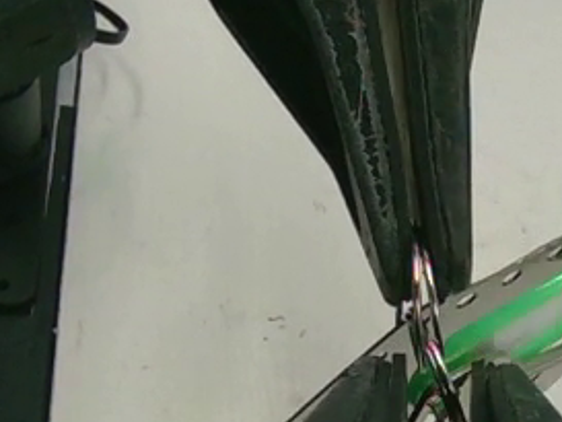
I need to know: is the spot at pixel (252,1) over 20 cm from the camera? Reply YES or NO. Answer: NO
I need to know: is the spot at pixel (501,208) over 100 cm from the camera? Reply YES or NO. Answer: NO
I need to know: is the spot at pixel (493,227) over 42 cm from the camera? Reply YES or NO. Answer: YES
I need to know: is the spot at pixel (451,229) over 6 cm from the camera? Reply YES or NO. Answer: YES
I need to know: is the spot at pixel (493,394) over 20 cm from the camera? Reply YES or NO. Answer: NO
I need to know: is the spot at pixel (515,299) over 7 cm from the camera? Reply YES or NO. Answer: YES
